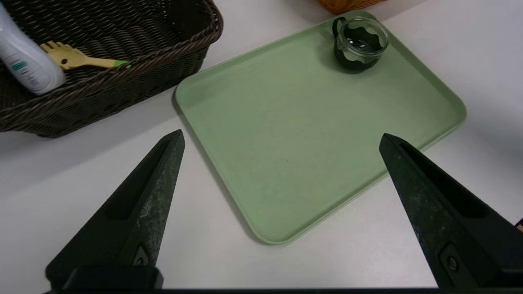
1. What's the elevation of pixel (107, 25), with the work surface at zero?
About 0.030 m.
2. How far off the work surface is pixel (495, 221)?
About 0.260 m.
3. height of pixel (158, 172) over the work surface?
About 0.240 m.
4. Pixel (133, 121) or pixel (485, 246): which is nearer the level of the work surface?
Pixel (133, 121).
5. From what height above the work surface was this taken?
About 0.329 m.
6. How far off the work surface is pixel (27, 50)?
About 0.077 m.
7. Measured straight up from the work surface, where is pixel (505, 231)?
About 0.262 m.
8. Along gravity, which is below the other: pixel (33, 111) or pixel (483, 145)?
Pixel (483, 145).
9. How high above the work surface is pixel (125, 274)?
About 0.262 m.
